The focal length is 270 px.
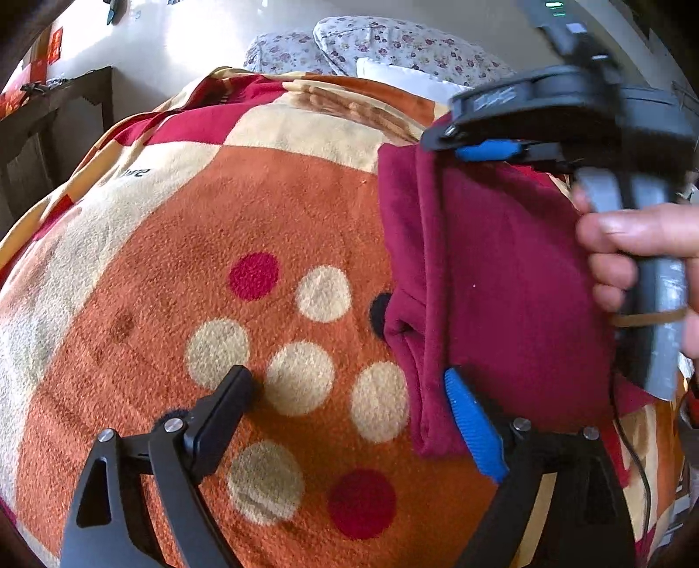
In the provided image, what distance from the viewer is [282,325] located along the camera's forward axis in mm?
131

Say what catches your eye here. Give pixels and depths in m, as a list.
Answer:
- maroon garment (502, 284): 0.139 m
- spotted blanket (196, 244): 0.142 m

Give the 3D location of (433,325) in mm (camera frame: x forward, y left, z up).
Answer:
(123, -41, -15)

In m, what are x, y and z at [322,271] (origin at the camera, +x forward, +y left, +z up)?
(0.157, 0.015, 0.014)

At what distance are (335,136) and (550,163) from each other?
0.18 m

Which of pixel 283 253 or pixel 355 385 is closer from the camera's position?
pixel 355 385

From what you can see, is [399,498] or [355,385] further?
[355,385]

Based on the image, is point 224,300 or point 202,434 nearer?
point 202,434

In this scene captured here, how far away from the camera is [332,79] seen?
36.2 cm

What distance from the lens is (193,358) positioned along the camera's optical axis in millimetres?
107

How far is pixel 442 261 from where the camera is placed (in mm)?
138

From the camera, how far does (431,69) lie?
2.000ft

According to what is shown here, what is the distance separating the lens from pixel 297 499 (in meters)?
0.08

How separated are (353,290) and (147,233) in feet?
0.45

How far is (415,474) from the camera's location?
0.313 feet

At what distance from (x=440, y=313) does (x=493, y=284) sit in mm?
44

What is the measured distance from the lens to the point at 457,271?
0.14m

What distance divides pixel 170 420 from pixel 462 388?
0.11 m
